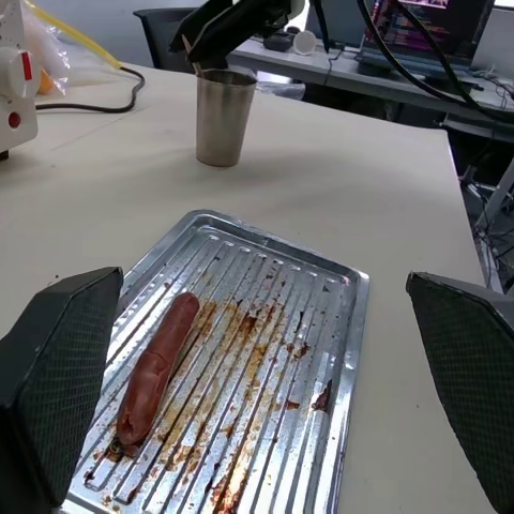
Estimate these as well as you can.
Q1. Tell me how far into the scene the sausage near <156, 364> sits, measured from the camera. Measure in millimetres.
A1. Roughly 206 mm from the viewpoint.

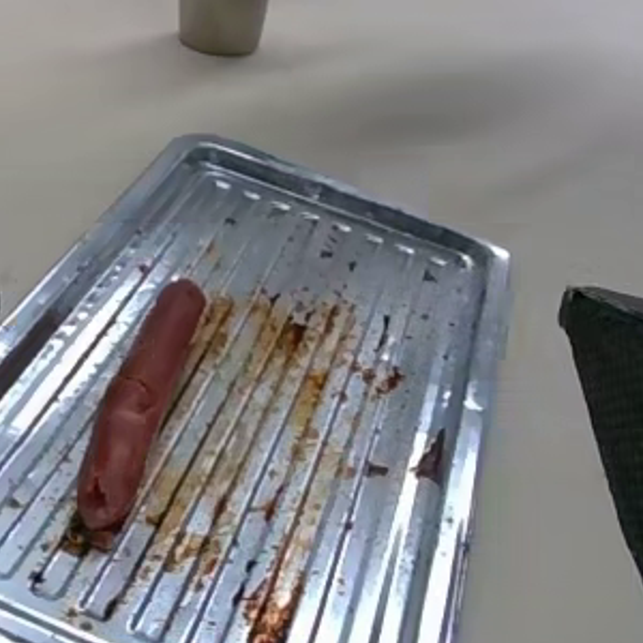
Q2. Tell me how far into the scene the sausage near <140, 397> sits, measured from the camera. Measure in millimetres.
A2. Roughly 237 mm from the viewpoint.

